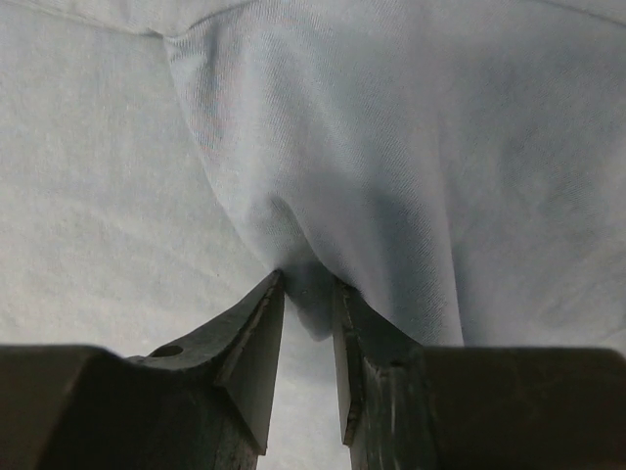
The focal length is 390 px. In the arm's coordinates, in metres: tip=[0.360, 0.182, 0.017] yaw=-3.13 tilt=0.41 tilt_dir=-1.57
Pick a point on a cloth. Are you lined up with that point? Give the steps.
Cloth: pixel (424, 152)
Going straight down, the gripper lands at: (307, 280)
Gap right in the picture ~ 0.039 m
Gap up in the picture ~ 0.052 m
Picture right, in the arm's axes = (cos(yaw), sin(yaw)) = (cos(-3.13), sin(-3.13)) = (-1.000, -0.012)
Picture up, in the arm's axes = (-sin(yaw), cos(yaw)) = (0.012, -1.000)
Move = gap right * picture right + gap up * picture up = 0.039 * (-1.000, -0.012) + 0.052 * (0.012, -1.000) = (-0.038, -0.052) m
Goal = tip + move = (0.360, 0.182) + (-0.038, -0.052) = (0.322, 0.130) m
Distance to move = sqrt((-0.038)**2 + (-0.052)**2) = 0.064 m
Lined up (within 0.02 m)? 0.064 >= 0.02, so no
